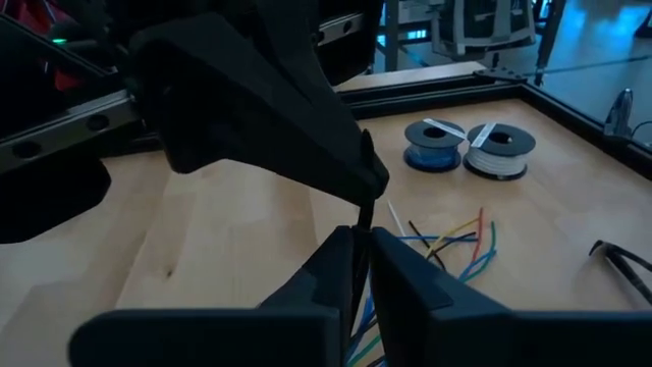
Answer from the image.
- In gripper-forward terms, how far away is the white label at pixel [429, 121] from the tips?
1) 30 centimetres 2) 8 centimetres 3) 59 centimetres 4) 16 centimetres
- 1
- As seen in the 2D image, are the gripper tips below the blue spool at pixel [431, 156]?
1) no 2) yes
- 2
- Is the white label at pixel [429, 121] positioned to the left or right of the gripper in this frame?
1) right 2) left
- 1
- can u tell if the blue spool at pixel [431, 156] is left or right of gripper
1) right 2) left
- 1
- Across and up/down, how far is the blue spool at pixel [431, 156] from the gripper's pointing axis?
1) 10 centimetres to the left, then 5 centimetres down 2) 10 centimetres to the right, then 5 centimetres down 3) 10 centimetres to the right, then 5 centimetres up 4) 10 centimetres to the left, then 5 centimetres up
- 2
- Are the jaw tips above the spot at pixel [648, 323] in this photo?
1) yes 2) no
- 1
